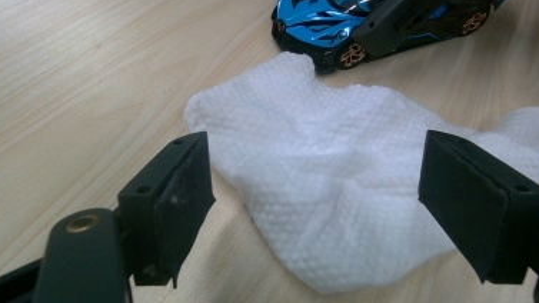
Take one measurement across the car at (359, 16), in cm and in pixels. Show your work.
True span: about 13.8 cm
Edge pixels: (272, 18), (489, 14)
Span in the image = sqrt((489 - 272)^2 + (18 - 14)^2) = 217 px
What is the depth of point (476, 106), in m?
0.173
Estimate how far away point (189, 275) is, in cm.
11.6
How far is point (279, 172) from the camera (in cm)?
12.3
